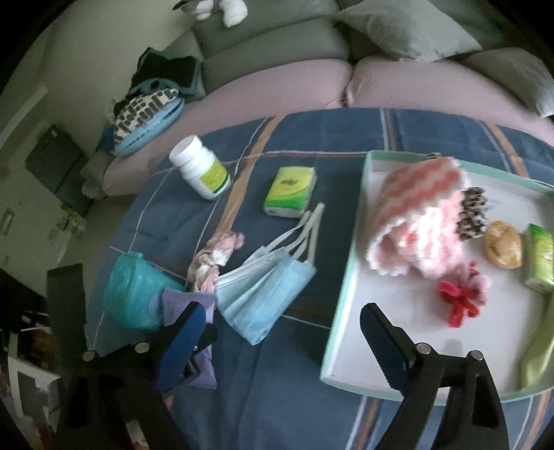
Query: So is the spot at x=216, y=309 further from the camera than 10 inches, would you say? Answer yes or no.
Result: No.
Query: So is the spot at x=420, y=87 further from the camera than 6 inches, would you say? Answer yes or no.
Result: Yes.
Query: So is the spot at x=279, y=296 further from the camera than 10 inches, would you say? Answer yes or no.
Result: No.
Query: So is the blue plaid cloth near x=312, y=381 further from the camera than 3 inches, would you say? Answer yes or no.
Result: Yes.
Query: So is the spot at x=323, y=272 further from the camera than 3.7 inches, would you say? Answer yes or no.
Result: Yes.
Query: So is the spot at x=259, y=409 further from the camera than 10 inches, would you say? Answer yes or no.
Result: No.
